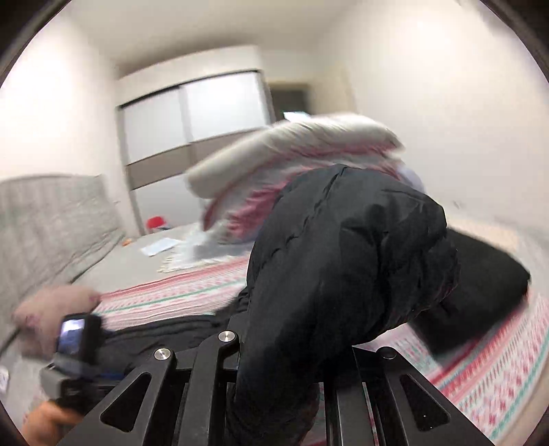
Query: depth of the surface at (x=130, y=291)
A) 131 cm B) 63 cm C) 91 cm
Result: B
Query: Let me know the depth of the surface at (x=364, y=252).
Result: 7 cm
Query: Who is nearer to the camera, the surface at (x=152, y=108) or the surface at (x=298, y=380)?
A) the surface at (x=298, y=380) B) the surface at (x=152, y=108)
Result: A
